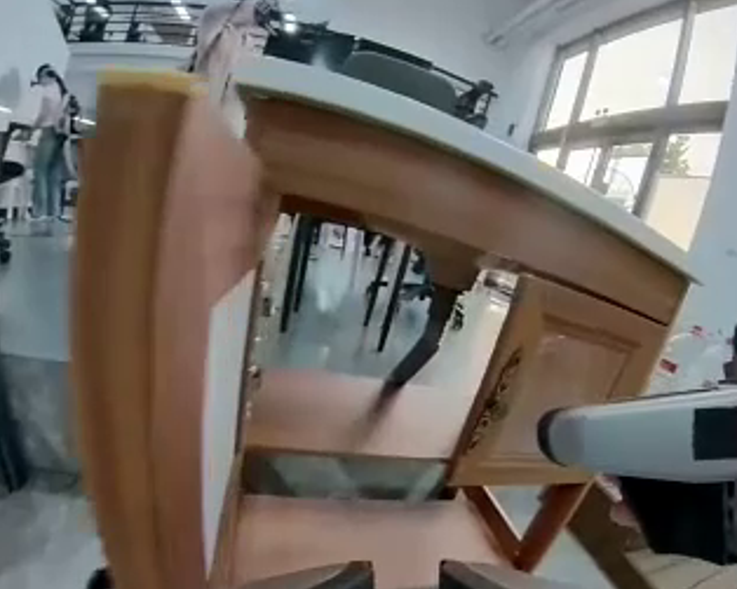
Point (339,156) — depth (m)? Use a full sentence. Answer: Point (339,156) is at a depth of 0.30 m.
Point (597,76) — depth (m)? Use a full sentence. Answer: Point (597,76) is at a depth of 4.37 m.
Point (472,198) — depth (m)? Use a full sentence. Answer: Point (472,198) is at a depth of 0.33 m.
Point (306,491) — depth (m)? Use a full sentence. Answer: Point (306,491) is at a depth of 0.77 m.
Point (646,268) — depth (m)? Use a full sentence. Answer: Point (646,268) is at a depth of 0.39 m.
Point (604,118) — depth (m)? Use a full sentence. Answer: Point (604,118) is at a depth of 3.93 m.
